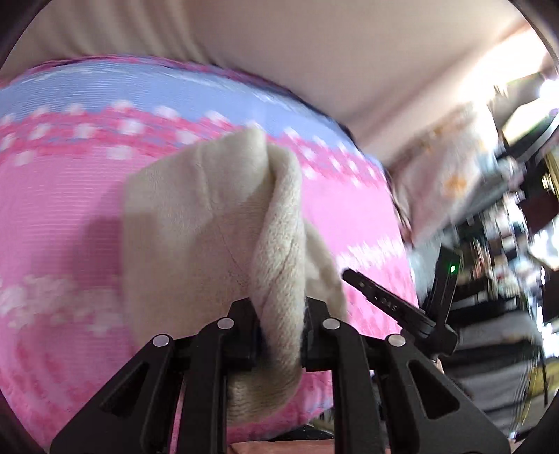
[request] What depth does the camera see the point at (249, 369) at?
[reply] It's about 2.6 inches away.
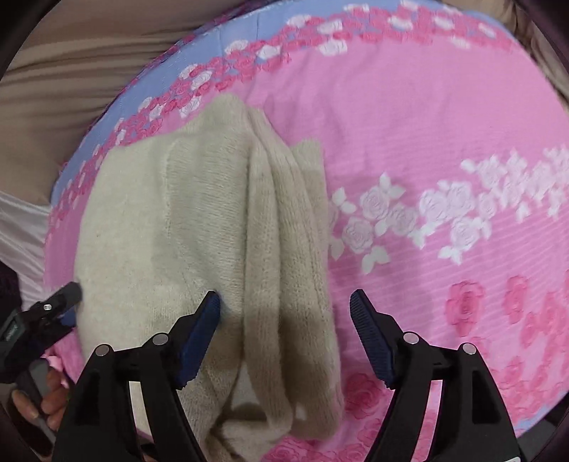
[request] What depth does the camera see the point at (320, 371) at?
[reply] It's about 3.8 inches away.
